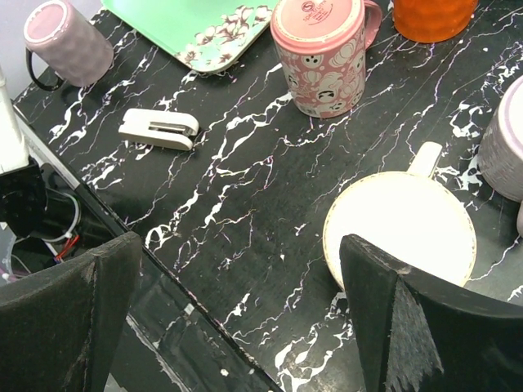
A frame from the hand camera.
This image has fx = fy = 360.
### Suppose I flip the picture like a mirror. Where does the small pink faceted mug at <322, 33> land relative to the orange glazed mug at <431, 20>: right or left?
right

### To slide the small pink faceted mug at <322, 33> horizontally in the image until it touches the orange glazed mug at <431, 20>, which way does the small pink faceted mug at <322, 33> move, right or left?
right

